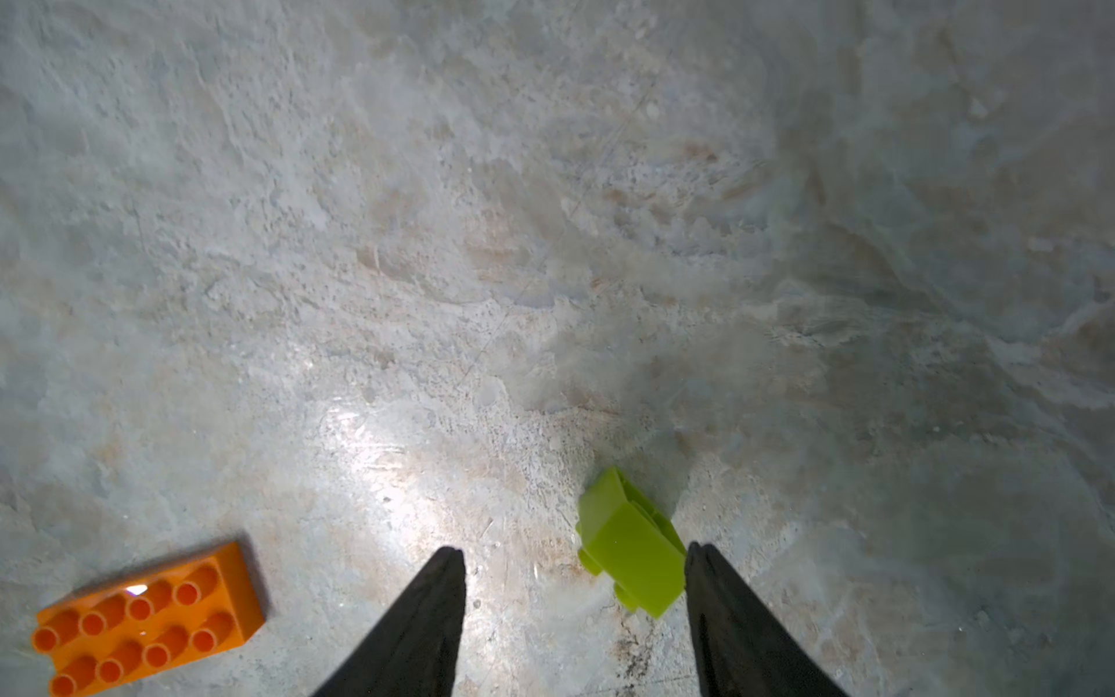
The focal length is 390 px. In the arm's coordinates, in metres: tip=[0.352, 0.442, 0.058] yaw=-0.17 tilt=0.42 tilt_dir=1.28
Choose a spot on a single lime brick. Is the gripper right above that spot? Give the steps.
Single lime brick: at (630, 546)
Spot straight below the gripper: (562, 485)
Offset right in the picture ≈ 0.019 m
Offset up in the picture ≈ -0.007 m
Picture right, in the arm's axes = (cos(yaw), sin(yaw)) = (cos(-0.17), sin(-0.17)) = (0.986, -0.169)
Picture up, in the arm's axes = (-sin(yaw), cos(yaw)) = (0.169, 0.986)
Move = offset right × picture right + offset up × picture up = 0.019 × (0.986, -0.169) + (-0.007) × (0.169, 0.986) = (0.018, -0.010) m
Target = tip + move = (0.352, 0.442) + (0.018, -0.010) = (0.370, 0.432) m
Distance to move = √(0.018² + (-0.010)²) = 0.021 m
Lined up (within 0.02 m)? 0.021 ≥ 0.02, so no
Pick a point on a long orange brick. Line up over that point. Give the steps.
Long orange brick: at (150, 621)
Spot straight below the gripper: (562, 485)
Offset right in the picture ≈ -0.141 m
Offset up in the picture ≈ -0.040 m
Picture right, in the arm's axes = (cos(yaw), sin(yaw)) = (cos(-0.17), sin(-0.17)) = (0.986, -0.169)
Picture up, in the arm's axes = (-sin(yaw), cos(yaw)) = (0.169, 0.986)
Move = offset right × picture right + offset up × picture up = -0.141 × (0.986, -0.169) + (-0.040) × (0.169, 0.986) = (-0.146, -0.016) m
Target = tip + move = (0.352, 0.442) + (-0.146, -0.016) = (0.206, 0.426) m
Distance to move = √((-0.146)² + (-0.016)²) = 0.147 m
Lined up before the move (within 0.02 m)? 0.147 ≥ 0.02, so no
